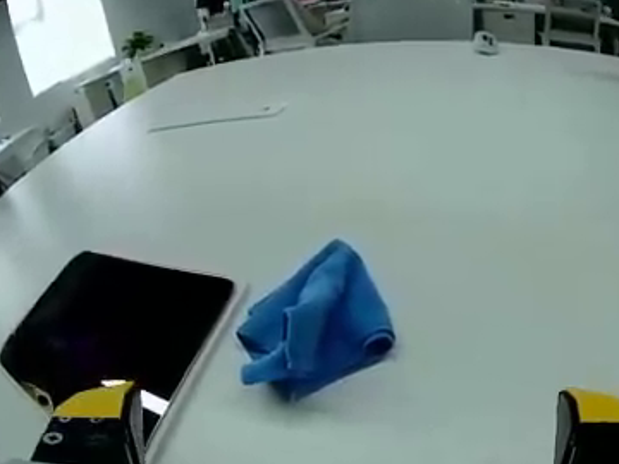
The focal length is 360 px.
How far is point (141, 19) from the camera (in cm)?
409.2
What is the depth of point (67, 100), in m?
3.606
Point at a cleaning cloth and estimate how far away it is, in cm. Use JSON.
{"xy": [315, 318], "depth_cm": 17.6}
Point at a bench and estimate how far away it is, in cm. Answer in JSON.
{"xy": [518, 195], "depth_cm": 28.6}
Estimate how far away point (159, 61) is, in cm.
344.3
